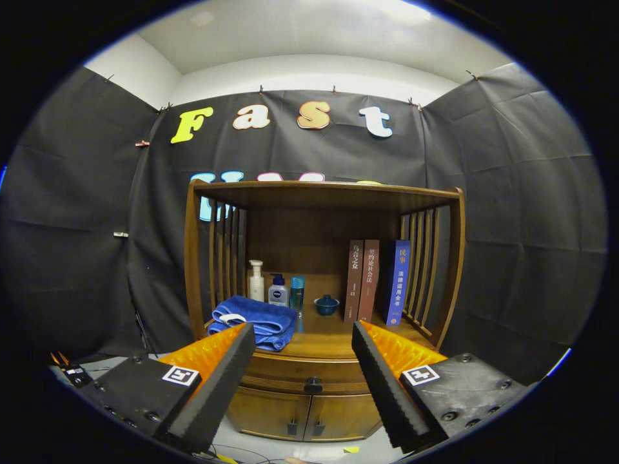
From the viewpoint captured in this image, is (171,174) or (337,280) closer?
(337,280)

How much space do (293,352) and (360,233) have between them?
1.604 feet

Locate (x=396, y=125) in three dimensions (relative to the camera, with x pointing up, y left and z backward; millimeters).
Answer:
(817, -579, -1155)

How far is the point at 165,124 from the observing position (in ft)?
3.699

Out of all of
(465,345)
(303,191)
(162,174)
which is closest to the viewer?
(303,191)

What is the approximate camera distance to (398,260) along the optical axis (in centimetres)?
51.3

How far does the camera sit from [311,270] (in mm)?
712

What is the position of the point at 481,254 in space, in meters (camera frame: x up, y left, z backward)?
(-0.105, -0.792, -0.725)

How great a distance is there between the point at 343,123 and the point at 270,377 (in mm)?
1435

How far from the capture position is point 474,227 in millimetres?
787

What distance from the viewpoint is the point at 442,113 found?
3.176 feet

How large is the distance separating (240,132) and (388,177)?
3.143 feet

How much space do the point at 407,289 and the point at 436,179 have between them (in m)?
0.905

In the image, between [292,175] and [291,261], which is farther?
[292,175]

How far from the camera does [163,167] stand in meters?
1.093

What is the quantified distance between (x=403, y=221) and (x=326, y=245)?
0.287 meters

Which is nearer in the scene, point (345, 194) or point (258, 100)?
point (345, 194)

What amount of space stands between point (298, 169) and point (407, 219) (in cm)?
69.9

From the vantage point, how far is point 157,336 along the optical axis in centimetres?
95.3

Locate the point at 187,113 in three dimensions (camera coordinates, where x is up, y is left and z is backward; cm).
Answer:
(105.1, 91.1, -115.6)

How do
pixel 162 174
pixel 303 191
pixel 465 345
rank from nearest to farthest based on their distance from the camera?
pixel 303 191
pixel 465 345
pixel 162 174

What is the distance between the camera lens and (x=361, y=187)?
0.380 meters

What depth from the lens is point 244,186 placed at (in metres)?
0.392
